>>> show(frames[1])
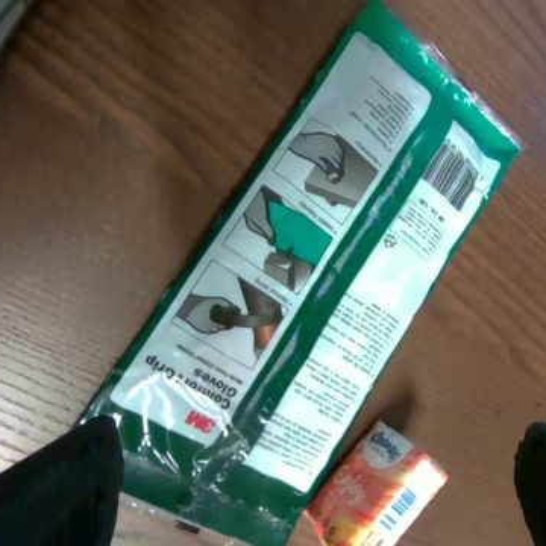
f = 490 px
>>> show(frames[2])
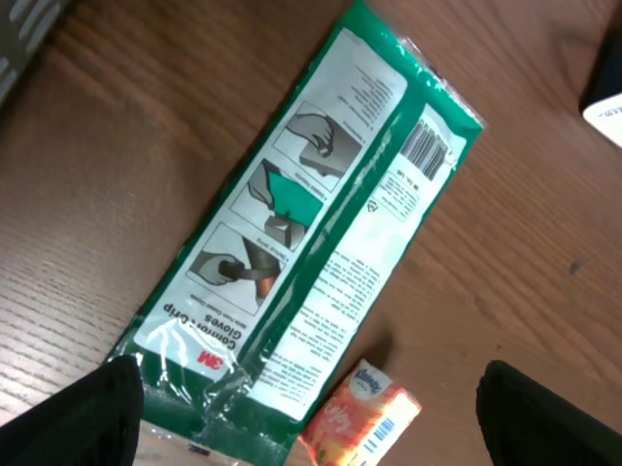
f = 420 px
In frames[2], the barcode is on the right.
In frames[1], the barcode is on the right.
